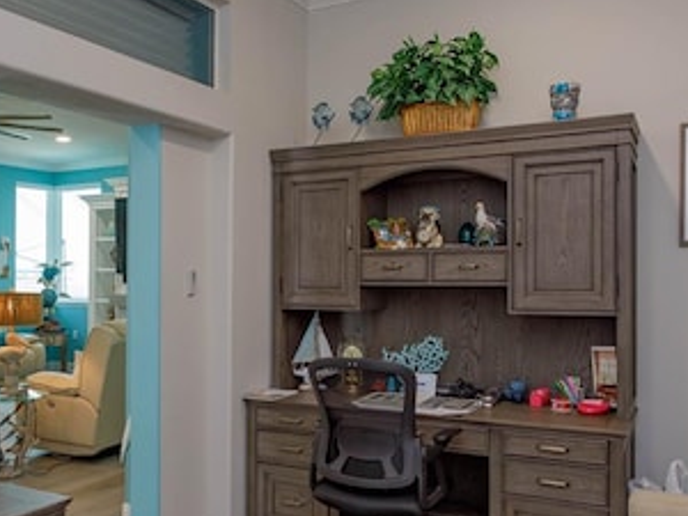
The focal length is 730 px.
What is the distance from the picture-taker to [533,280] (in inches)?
128

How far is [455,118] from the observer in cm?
361

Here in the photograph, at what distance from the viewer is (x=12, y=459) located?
491 centimetres

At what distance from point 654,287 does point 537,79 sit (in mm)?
1154

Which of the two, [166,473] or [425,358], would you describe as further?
[425,358]

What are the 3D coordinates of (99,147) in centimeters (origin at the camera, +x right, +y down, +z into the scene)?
(-252, -111, 745)

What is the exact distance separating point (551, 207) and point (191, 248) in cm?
163

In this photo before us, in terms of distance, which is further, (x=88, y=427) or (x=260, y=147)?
(x=88, y=427)

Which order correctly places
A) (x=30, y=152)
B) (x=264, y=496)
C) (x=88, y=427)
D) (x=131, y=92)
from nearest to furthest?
(x=131, y=92) < (x=264, y=496) < (x=88, y=427) < (x=30, y=152)

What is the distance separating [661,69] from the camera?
3.51m

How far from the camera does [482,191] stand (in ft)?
12.3

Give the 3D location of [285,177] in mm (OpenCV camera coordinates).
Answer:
(-312, -405, 3812)

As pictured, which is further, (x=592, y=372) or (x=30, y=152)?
(x=30, y=152)

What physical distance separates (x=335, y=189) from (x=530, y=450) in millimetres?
1554

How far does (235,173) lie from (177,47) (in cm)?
62

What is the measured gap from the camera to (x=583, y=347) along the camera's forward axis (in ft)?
11.5

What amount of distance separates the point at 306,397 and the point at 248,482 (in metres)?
0.52

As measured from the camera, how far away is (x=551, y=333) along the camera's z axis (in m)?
3.57

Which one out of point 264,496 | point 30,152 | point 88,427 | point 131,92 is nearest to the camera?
point 131,92

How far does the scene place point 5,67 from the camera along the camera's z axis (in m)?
2.35

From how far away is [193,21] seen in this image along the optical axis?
3.48 metres

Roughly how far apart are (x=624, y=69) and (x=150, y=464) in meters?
2.84

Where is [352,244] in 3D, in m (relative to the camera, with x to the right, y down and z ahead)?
(0.03, -0.06, 3.63)
